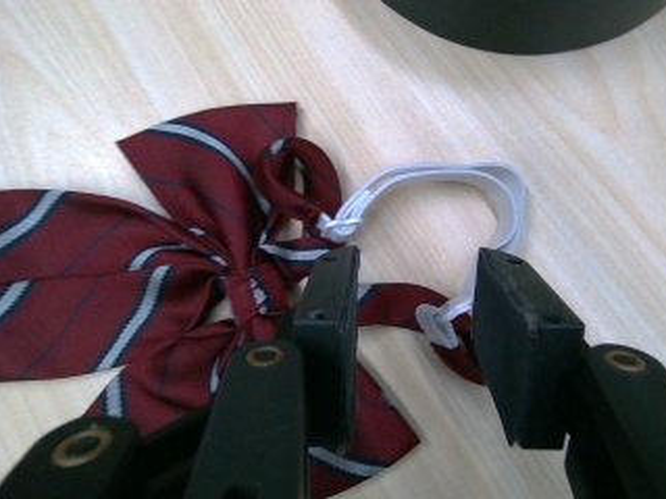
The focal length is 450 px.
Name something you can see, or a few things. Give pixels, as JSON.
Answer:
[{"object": "bow tie", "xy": [127, 267]}]

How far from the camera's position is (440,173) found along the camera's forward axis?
14.9cm

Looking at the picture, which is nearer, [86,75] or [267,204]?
[267,204]

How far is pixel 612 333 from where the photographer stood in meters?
0.141

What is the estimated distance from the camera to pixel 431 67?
0.524ft

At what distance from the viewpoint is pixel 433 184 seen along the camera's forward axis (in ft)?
0.505

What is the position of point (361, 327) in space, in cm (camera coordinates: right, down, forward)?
(1.0, 2.6, 14.9)

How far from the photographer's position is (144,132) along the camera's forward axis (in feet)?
0.505

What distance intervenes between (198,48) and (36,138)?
0.215ft

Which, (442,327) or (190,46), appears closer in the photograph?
(442,327)

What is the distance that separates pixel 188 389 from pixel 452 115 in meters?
0.127

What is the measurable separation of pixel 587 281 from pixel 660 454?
110 mm

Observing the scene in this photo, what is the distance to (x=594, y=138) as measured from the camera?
15.1cm

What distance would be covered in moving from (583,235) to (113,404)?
16.2cm

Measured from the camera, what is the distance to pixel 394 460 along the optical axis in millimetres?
138

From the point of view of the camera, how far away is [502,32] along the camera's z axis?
146mm

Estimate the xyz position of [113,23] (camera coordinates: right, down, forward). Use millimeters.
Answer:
(-80, -83, 173)

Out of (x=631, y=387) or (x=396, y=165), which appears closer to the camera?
(x=631, y=387)
